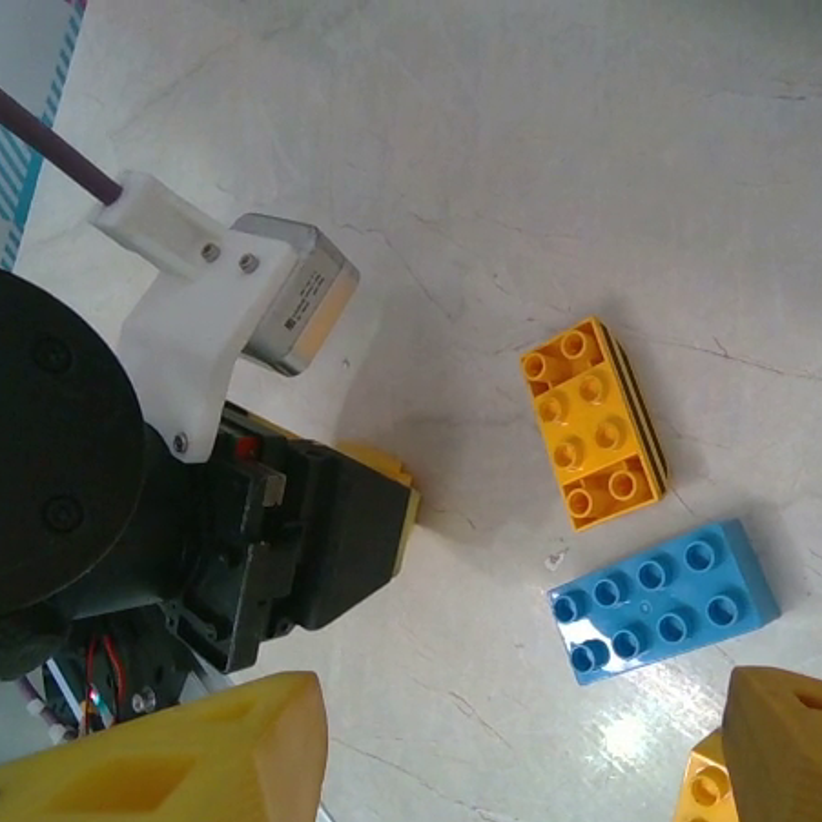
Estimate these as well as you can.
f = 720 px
Would a sideways shift to the camera's left take the gripper toward or away from the blue brick at [666, 602]? Answer in JSON. Answer: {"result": "away from"}
If you scatter-plot the objects' pixel coordinates on matplotlib's default y-up axes without inverting them, which of the yellow brick at [593, 423] or the blue brick at [666, 602] is plotted higher? Answer in JSON. Answer: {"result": "the blue brick"}
